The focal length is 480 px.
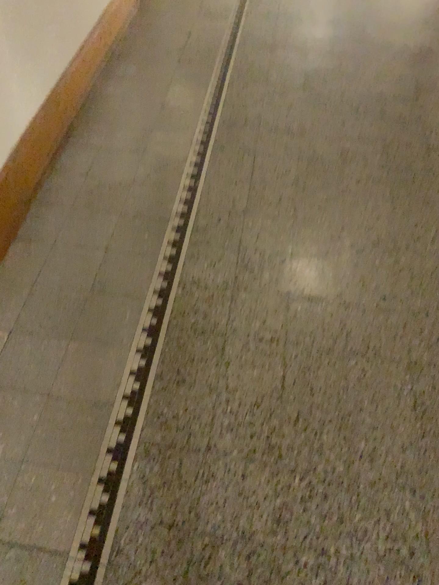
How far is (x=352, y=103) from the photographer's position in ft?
8.28

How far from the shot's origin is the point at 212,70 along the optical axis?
8.82ft

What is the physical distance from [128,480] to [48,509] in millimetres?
215

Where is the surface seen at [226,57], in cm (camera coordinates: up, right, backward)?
(132, 4, -279)

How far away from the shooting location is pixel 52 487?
130cm

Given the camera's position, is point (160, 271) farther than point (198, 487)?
Yes

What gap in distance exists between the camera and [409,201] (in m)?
2.06

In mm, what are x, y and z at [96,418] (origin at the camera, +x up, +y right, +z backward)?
(-389, -362, -1428)

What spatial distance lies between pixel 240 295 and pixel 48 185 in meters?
0.98

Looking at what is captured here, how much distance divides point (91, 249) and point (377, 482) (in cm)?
125

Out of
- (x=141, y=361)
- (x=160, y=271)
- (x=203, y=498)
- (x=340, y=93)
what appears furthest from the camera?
(x=340, y=93)

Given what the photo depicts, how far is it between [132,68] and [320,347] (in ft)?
6.34

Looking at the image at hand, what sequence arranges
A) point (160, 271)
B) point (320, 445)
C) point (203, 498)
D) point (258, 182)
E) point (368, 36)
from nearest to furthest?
point (203, 498)
point (320, 445)
point (160, 271)
point (258, 182)
point (368, 36)

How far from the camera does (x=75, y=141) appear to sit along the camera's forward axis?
2.26 m

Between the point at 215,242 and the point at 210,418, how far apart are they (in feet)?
2.35

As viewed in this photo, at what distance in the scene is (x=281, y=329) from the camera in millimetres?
1640

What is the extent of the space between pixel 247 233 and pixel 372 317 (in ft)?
1.90

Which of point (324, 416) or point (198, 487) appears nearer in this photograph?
point (198, 487)

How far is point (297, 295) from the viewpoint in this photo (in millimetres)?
1733

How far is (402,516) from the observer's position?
129 centimetres

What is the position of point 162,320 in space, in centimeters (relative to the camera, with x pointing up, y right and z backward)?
(-11, -19, -165)

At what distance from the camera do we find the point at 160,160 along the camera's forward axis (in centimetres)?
218
